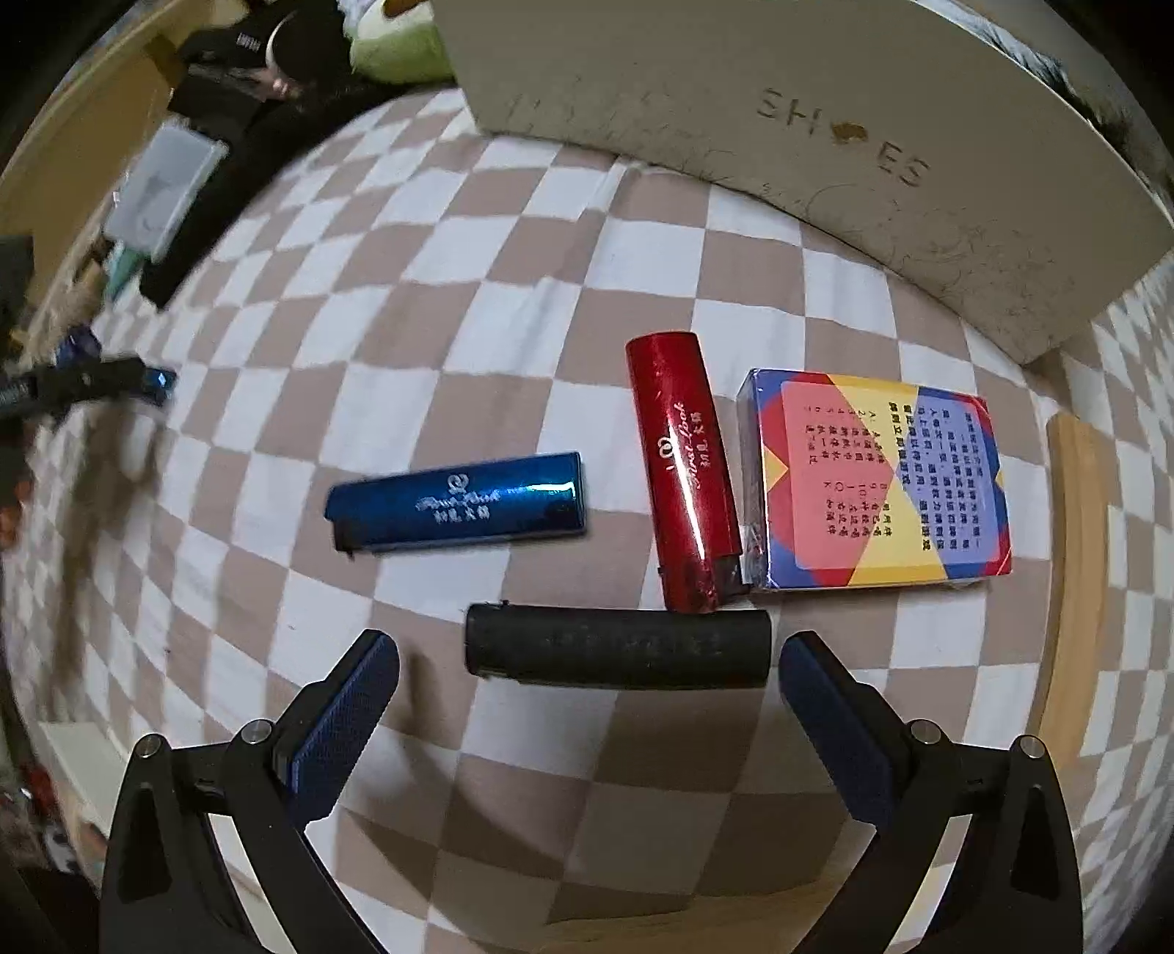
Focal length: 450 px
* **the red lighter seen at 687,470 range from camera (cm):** 11.7
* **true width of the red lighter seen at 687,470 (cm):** 2.2
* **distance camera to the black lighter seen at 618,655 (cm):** 10.8
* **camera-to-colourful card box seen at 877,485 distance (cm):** 10.2
